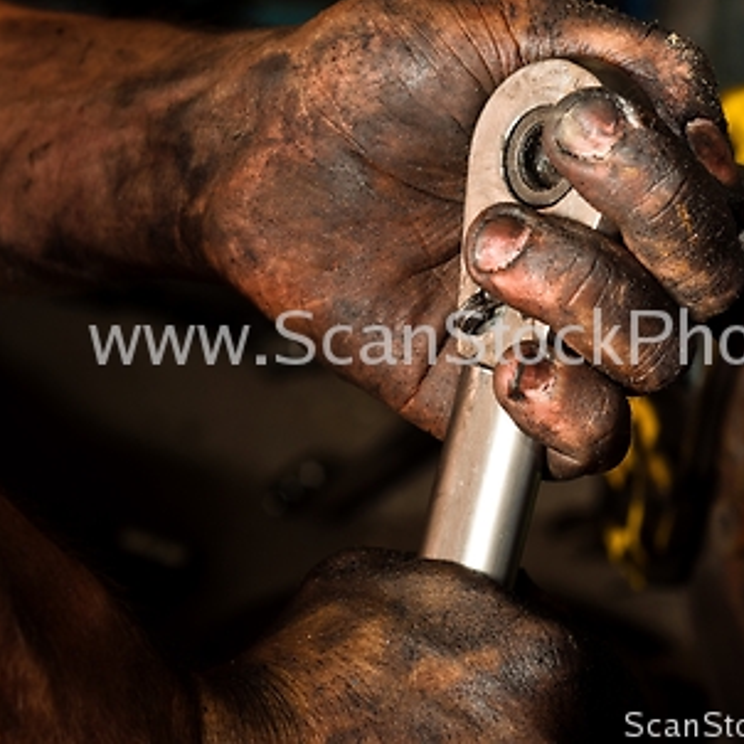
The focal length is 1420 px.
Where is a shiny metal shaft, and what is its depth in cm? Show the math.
Location: (484, 484)
Endpoints: (481, 572), (484, 368)
Apparent span = sqrt((484 - 481)^2 + (572 - 368)^2) = 204 px
Actual span: about 4.6 cm
Distance = focal length * actual span / apparent span = 1420 * 4.6 / 204 = 32.0 cm
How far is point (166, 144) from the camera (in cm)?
40.0
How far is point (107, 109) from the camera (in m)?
0.420
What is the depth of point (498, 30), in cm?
34.7
